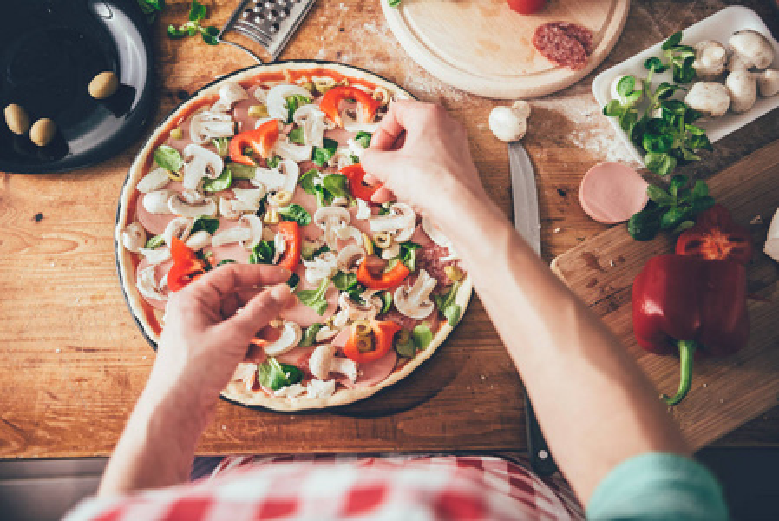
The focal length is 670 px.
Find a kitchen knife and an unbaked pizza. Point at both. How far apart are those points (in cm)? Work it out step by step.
Kitchen knife: pixel (533, 238), depth: about 61.6 cm
Unbaked pizza: pixel (297, 223), depth: about 62.4 cm
Difference across the image: about 21.8 cm
Depth difference = 62.4 - 61.6 = 0.8 cm
Distance = sqrt(difference across the image^2 + depth difference^2) = sqrt(21.8^2 + 0.8^2) = 21.8 cm
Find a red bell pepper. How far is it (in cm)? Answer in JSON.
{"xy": [689, 309], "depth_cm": 54.3}
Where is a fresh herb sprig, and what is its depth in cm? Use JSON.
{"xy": [670, 209], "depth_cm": 58.9}
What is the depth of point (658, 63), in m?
0.607
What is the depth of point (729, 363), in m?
0.584
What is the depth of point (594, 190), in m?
0.614
